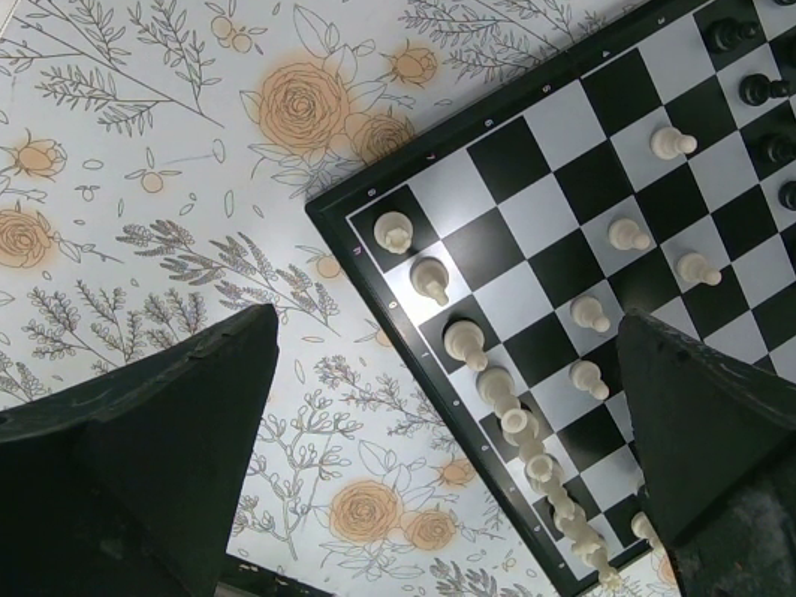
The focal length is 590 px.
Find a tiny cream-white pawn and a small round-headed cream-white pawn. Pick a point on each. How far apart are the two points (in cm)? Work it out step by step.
Tiny cream-white pawn: pixel (669, 144), depth ≈ 28.1 cm
Small round-headed cream-white pawn: pixel (626, 237), depth ≈ 29.2 cm
Difference in the image plane ≈ 4.8 cm
Depth difference = 29.2 − 28.1 = 1.1 cm
Total distance = √(difference in the image plane² + depth difference²) = √(4.8² + 1.1²) = 4.9 cm
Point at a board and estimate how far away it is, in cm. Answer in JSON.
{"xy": [513, 189], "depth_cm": 28.0}
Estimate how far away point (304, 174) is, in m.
0.277
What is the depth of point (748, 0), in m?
0.281
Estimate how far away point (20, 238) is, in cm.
26.0
